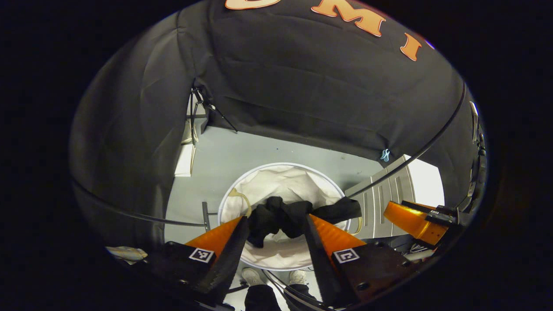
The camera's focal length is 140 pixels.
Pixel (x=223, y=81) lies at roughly 64.8 cm from the camera.
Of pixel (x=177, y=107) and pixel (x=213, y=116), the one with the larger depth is pixel (x=213, y=116).
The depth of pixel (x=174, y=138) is 66.8 cm.
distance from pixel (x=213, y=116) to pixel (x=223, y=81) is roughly 30.8 cm
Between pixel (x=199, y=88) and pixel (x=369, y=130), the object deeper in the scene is pixel (x=369, y=130).
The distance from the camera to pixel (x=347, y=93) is 63.7 cm.
